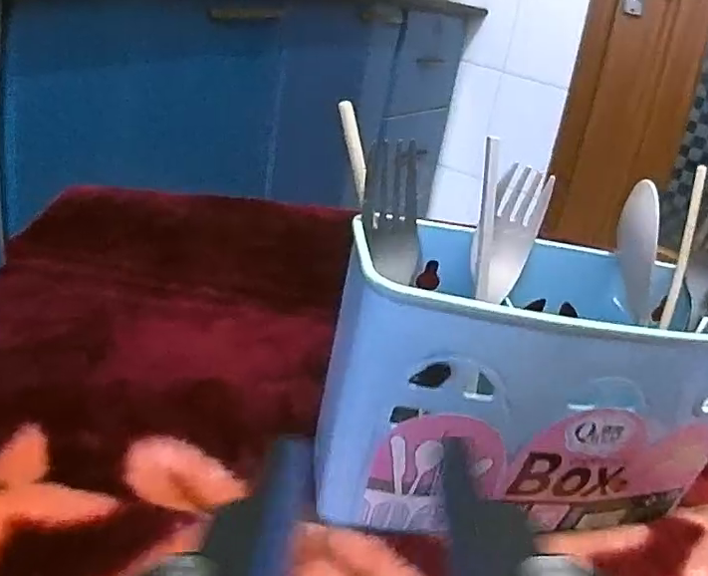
Q: From the camera, how far is the surface at (313, 167)?
[a] 67.9 centimeters
[b] 272.5 centimeters
[c] 107.9 centimeters
[d] 171.5 centimeters
A: c
Q: From the camera, how far is the spoon at (639, 243)?
[a] 47.3 centimeters
[b] 23.8 centimeters
[c] 186.4 centimeters
[d] 93.8 centimeters
A: b
Q: From the camera, how far is the red floral blanket at (92, 328)?
[a] 19.9 centimeters
[b] 32.2 centimeters
A: b
Q: From the camera, how far is the caddy at (530, 399)?
[a] 20.9 centimeters
[b] 12.0 centimeters
[c] 6.9 centimeters
A: a
Q: From the camera, how far is the pale fork at (509, 229)?
[a] 24.3 centimeters
[b] 76.0 centimeters
[c] 42.9 centimeters
[d] 134.5 centimeters
A: a
Q: From the camera, how far is the steel fork at (395, 200)?
[a] 23.3 centimeters
[b] 54.1 centimeters
[c] 35.5 centimeters
[d] 82.5 centimeters
A: a
